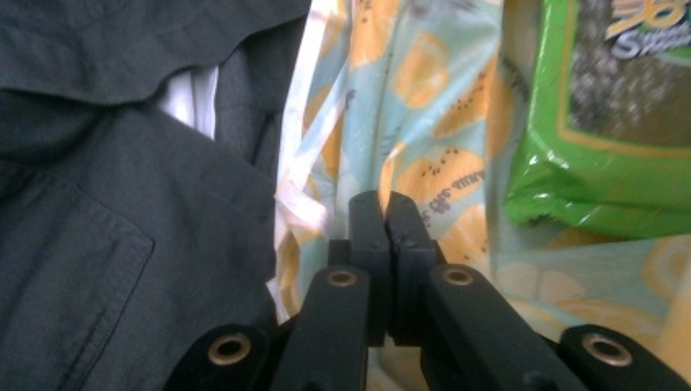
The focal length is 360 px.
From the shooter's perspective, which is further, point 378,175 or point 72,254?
point 72,254

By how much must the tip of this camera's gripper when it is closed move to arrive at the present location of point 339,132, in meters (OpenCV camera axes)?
(-0.010, -0.027, 0.005)

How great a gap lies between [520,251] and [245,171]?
13.7 cm

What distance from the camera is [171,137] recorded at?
188 millimetres

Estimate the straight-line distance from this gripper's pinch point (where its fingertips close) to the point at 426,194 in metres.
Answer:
0.02

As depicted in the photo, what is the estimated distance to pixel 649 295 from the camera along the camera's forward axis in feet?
0.31

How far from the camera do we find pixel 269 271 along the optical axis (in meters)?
0.18

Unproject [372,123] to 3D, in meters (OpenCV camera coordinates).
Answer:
(0.008, -0.022, 0.106)

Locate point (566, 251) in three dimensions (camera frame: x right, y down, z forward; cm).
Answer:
(6.7, 1.7, 10.7)

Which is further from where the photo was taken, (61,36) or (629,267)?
(61,36)

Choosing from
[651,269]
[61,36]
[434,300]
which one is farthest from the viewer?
[61,36]

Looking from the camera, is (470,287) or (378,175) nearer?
(470,287)

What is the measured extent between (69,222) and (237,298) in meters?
0.09

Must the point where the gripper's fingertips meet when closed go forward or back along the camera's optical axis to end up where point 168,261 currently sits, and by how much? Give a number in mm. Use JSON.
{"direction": "forward", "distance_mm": 53}

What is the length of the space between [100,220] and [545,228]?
0.19 m

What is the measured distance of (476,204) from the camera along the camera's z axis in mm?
102

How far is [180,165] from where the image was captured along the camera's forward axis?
18.3 cm

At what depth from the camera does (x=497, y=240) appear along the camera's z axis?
0.389 ft

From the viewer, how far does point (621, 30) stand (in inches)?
4.58

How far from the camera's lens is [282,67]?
0.23 m

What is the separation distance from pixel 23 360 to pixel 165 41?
17.1 cm

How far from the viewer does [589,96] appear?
0.12 m

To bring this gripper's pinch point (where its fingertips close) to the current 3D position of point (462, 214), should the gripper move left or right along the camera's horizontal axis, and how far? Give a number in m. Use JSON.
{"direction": "right", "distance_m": 0.025}

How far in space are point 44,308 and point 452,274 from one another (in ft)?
0.57

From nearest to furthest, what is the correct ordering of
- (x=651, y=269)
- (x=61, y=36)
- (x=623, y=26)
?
(x=651, y=269)
(x=623, y=26)
(x=61, y=36)

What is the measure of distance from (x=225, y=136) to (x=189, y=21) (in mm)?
75

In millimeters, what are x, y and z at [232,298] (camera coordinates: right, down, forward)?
(-53, 49, 166)
